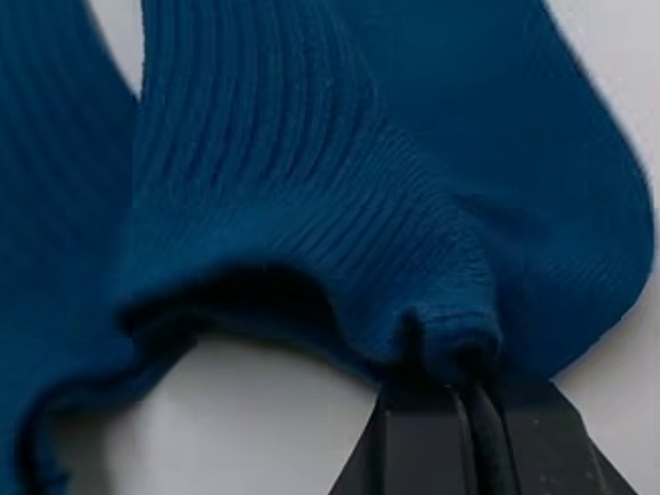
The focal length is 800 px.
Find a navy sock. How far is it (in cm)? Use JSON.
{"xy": [373, 121], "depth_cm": 11.6}
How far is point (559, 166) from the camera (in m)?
0.120
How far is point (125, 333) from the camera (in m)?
0.107
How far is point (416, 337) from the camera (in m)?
0.091
